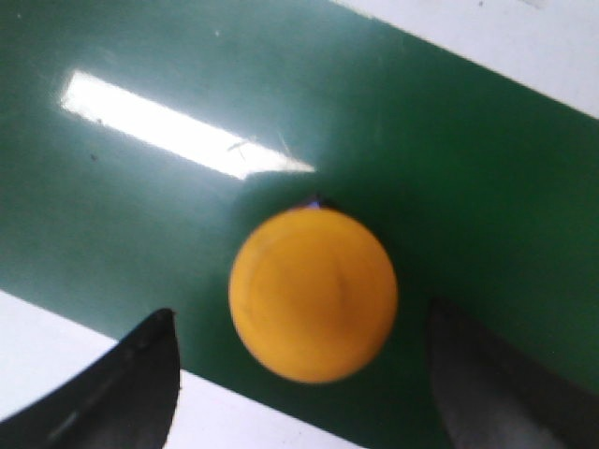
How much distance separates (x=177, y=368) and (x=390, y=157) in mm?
106

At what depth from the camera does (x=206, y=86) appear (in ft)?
0.56

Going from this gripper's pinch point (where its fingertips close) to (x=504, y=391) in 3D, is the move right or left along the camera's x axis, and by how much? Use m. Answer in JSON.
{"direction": "right", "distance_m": 0.031}

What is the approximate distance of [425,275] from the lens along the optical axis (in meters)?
0.17

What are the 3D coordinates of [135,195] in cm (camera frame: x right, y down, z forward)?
(-6.0, -0.7, 17.3)

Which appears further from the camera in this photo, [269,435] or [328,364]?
[269,435]

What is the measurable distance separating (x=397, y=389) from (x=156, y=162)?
125 mm

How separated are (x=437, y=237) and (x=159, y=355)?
11.4 centimetres

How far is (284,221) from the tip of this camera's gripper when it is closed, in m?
0.03

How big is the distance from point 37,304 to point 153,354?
10.5 centimetres

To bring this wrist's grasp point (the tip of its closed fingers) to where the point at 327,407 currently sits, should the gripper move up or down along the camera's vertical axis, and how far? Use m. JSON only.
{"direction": "down", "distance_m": 0.042}

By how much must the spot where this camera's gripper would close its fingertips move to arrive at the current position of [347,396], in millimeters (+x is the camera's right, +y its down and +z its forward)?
(17, 38, 61)

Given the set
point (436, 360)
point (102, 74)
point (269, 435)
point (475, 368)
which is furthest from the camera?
point (269, 435)

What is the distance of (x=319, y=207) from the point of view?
0.567 ft

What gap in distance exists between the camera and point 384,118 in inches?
6.75

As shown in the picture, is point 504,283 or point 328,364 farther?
point 504,283

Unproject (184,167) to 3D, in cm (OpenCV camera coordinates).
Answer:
(-4.2, -1.7, 17.3)

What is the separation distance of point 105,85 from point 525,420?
16.5 cm

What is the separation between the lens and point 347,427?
17.8 centimetres

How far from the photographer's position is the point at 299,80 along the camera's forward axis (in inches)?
6.72

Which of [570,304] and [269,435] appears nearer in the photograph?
[570,304]

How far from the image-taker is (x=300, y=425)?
0.25 meters

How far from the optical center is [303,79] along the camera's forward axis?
0.17 metres

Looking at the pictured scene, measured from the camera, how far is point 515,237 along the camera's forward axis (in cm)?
17.4

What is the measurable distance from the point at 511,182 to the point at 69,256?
16.7cm

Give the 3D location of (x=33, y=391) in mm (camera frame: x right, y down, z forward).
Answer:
(-141, 95, 248)

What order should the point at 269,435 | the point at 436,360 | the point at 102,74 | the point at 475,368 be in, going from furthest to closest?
1. the point at 269,435
2. the point at 102,74
3. the point at 436,360
4. the point at 475,368
